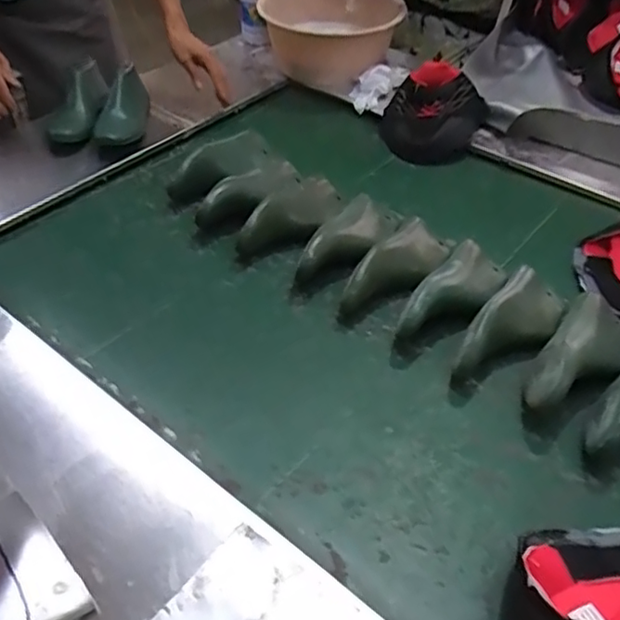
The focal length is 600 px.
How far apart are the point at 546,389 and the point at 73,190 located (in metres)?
0.78

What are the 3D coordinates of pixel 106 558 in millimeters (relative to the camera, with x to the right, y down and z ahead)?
(-191, 232, 563)

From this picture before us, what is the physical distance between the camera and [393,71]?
123.0 cm

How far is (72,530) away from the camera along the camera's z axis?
58.0 centimetres

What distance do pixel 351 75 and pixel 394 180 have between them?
0.36m

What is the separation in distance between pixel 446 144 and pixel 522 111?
13.6 cm

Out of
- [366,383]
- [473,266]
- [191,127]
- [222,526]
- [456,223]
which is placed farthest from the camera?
[191,127]

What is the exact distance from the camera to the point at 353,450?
0.67 m

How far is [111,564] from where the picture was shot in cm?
55.8

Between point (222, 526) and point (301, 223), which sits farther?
point (301, 223)

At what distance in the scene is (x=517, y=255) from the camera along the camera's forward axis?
0.92m

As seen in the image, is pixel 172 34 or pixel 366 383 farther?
pixel 172 34

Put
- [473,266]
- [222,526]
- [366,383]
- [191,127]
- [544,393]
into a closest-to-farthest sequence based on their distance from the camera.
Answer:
[222,526] < [544,393] < [366,383] < [473,266] < [191,127]

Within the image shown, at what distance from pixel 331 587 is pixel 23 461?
337 mm

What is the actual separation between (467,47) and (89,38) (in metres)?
0.82

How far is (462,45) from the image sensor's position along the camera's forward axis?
1370mm

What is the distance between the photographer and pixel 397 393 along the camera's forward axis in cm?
73.3

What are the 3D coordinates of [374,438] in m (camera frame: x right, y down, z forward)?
(0.073, 0.146, 0.681)

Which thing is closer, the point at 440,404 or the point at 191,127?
the point at 440,404

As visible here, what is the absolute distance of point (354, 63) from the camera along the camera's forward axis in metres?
1.26

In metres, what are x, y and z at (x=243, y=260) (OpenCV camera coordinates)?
(-0.100, -0.075, 0.904)

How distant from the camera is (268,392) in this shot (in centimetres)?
73.4

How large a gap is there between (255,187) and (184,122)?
29.4cm
